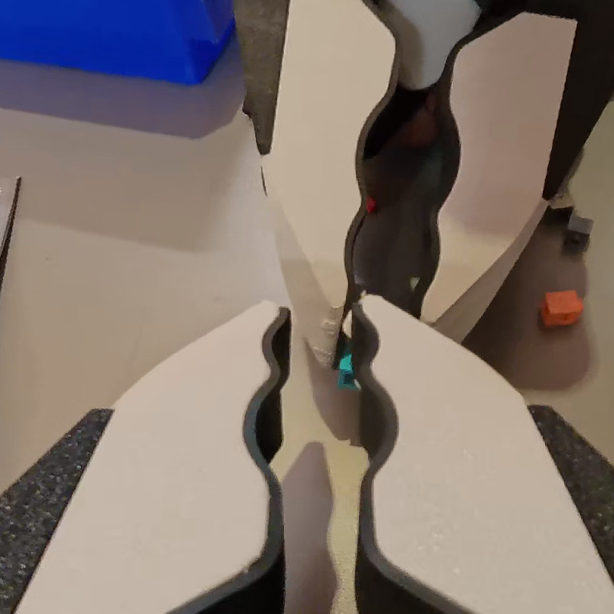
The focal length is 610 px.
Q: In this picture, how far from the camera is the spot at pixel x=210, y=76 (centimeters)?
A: 28.8 cm
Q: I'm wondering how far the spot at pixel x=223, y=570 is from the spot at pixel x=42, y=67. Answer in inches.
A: 11.8 in
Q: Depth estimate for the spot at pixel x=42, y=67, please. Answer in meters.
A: 0.305 m
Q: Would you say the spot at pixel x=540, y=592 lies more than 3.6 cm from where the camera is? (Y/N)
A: Y
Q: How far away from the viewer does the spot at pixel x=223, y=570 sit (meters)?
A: 0.068 m
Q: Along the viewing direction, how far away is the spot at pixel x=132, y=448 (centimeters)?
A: 8.7 cm
